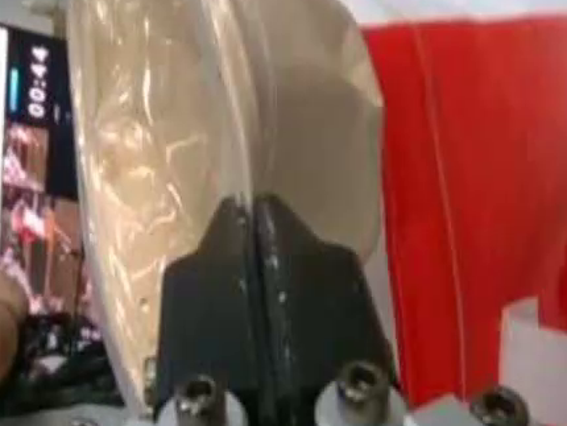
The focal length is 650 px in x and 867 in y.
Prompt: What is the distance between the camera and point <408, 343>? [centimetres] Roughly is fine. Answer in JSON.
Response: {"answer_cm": 20}

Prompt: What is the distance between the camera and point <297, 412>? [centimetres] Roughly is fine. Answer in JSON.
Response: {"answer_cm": 10}

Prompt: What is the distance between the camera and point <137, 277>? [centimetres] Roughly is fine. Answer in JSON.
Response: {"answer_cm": 22}

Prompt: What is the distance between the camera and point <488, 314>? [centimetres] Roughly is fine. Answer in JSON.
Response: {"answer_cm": 21}

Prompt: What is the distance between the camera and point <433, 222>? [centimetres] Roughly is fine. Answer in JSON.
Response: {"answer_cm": 21}

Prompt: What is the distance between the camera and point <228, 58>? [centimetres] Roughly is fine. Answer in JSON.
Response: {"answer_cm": 15}

